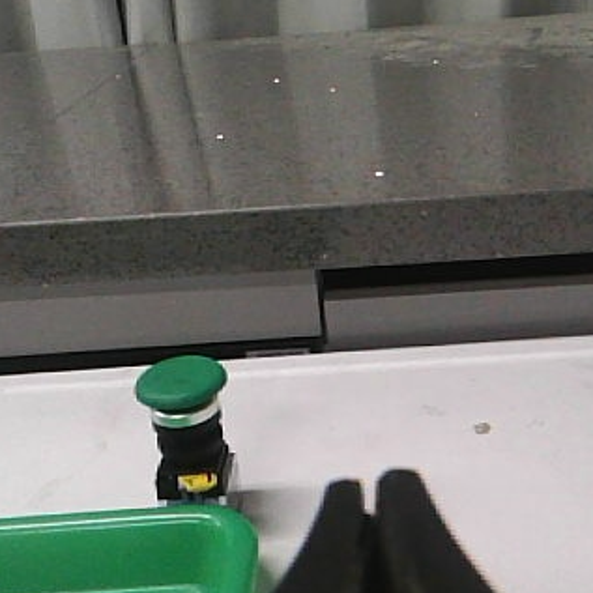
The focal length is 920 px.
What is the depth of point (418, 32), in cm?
104.4
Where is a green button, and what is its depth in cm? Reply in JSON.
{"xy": [176, 384], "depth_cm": 38.6}
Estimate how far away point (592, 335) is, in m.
0.56
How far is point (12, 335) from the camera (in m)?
0.56
